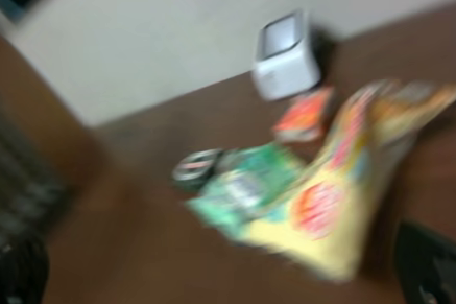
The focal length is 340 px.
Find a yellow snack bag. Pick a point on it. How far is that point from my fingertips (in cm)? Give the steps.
Where the fingertips would meet: pixel (213, 256), depth ≈ 9.5 cm
Yellow snack bag: pixel (313, 227), depth ≈ 23.1 cm
Ahead = object depth - fingertip depth = 23.1 - 9.5 = 13.6 cm
Right of the fingertips ≈ 6.8 cm
Down from the fingertips ≈ 3.0 cm
Straight-line distance = √(ahead² + right² + down²) = √(13.6² + 6.8² + 3.0²) = 15.5 cm
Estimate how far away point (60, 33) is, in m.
0.86
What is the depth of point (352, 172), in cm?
23.7
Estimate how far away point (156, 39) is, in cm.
74.6
